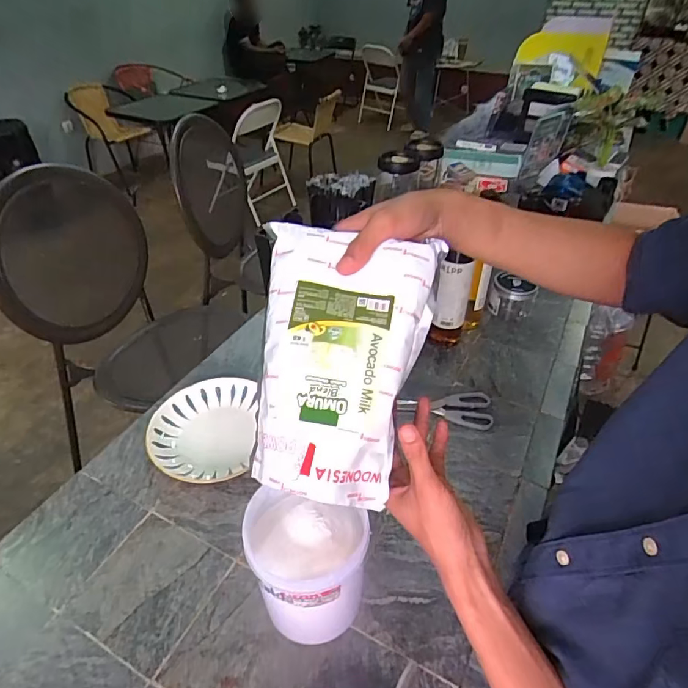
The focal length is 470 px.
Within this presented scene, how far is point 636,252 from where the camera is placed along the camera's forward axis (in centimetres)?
52.1

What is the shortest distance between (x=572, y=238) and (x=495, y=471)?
374 mm

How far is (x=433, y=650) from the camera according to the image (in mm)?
539

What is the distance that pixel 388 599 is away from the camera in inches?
22.89

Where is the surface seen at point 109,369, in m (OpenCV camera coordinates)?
(-0.641, 0.071, 1.290)

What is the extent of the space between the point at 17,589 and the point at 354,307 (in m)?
0.566

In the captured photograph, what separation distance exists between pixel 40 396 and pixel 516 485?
221.5 centimetres

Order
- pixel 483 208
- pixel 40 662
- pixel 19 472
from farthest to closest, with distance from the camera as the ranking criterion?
pixel 19 472 → pixel 40 662 → pixel 483 208

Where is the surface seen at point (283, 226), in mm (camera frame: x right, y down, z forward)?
(-59, -114, 463)

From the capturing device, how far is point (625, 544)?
0.357m

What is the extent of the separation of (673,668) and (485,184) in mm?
1478

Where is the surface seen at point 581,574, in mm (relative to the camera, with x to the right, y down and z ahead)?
(195, 190, 389)

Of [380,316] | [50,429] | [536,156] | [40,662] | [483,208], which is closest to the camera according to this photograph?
[380,316]

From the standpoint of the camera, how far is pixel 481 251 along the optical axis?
0.515m

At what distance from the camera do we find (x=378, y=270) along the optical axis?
17.05 inches

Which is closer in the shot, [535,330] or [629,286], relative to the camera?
[629,286]

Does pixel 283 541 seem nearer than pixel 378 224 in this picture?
No

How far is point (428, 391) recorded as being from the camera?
0.846m

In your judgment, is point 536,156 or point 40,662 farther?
point 536,156

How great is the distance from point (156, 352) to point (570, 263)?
45.52 inches

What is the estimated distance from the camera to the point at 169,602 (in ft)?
1.899

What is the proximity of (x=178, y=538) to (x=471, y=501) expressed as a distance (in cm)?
41.3

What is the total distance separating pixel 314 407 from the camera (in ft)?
1.285
